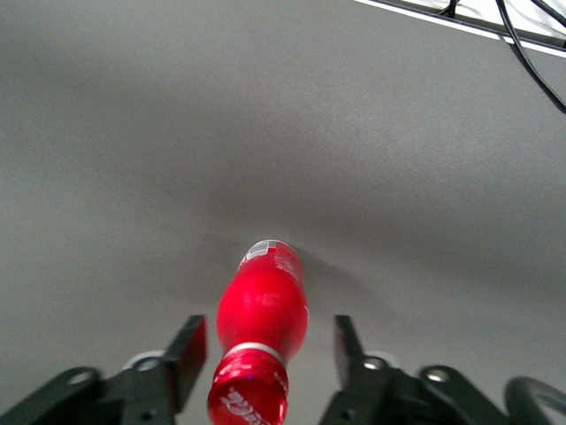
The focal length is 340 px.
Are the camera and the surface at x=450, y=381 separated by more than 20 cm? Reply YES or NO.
NO

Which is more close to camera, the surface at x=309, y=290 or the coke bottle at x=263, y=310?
The coke bottle at x=263, y=310

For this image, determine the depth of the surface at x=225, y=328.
Approx. 15 cm

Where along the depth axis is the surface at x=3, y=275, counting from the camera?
Approx. 27 cm

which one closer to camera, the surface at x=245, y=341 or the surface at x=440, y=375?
The surface at x=440, y=375

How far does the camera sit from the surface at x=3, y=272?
Approx. 27 cm

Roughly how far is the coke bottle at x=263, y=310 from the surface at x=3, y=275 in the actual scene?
Approx. 24 cm

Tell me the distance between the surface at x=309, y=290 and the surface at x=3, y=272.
Approx. 24 cm

